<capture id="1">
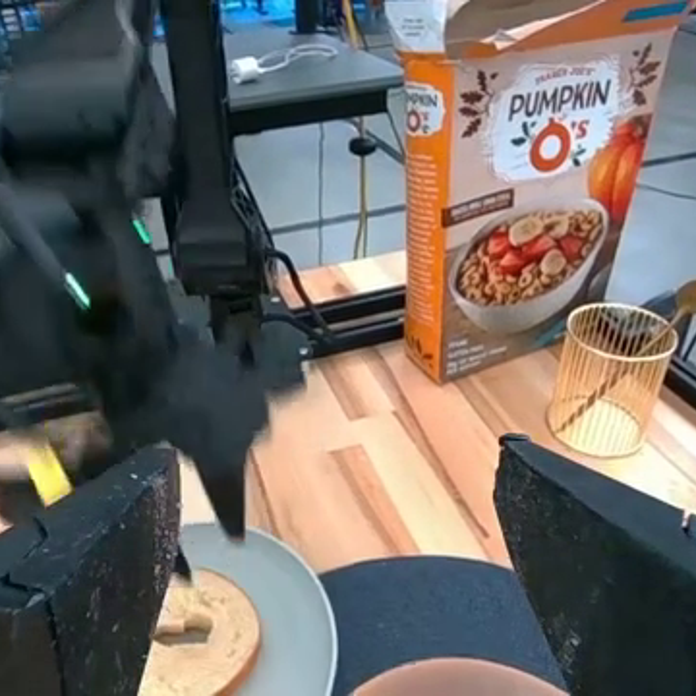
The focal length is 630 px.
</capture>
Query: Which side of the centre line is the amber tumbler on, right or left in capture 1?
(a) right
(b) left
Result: (a) right
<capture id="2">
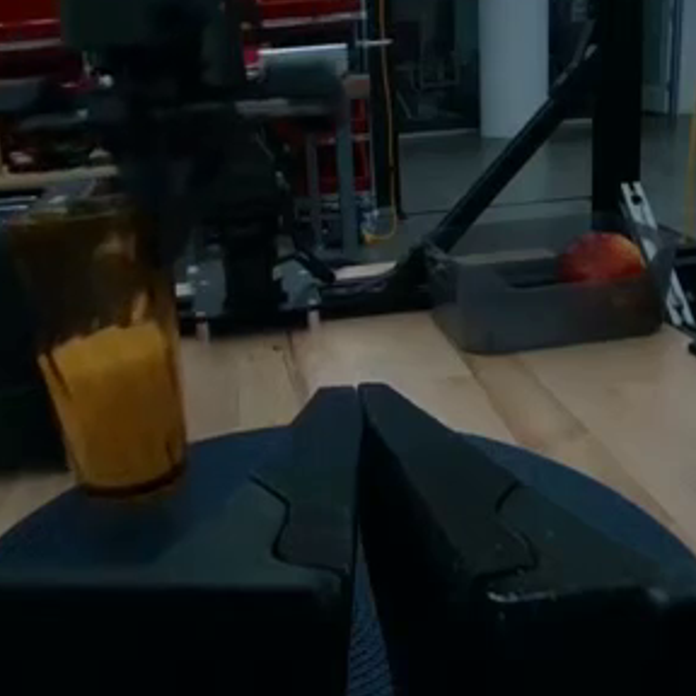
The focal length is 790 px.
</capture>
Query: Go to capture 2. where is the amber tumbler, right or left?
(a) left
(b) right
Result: (a) left
